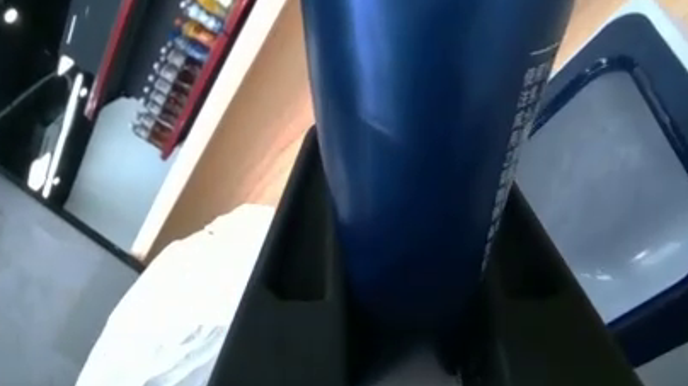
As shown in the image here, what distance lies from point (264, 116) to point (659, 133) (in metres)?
0.406

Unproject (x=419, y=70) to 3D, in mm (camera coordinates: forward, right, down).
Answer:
(56, 8, -12)

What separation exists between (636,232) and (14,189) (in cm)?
66.3

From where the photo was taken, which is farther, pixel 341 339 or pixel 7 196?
pixel 7 196

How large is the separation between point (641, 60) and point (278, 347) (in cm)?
11.7

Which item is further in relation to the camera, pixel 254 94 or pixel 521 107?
pixel 254 94

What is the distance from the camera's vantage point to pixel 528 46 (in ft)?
0.178

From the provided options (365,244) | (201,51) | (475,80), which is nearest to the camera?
(475,80)

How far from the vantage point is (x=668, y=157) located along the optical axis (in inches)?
4.67

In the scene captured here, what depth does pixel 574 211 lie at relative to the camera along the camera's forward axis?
139mm

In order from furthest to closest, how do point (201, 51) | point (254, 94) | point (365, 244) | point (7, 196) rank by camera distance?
point (201, 51)
point (7, 196)
point (254, 94)
point (365, 244)

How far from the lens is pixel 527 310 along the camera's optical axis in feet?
0.256

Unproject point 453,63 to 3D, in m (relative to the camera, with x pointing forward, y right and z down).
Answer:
(0.055, 0.011, -0.013)

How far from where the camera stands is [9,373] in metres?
0.718

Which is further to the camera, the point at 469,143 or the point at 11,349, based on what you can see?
the point at 11,349

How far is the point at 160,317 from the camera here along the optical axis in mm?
433

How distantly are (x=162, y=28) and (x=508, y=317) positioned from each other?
2384 millimetres

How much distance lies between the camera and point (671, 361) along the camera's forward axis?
10.0 cm

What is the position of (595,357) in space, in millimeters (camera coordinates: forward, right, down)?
(71, 32, 21)

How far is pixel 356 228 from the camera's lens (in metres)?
0.075

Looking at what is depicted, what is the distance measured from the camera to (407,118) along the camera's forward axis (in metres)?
0.060

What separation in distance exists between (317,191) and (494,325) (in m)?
0.038

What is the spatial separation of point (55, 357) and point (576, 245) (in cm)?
73.0
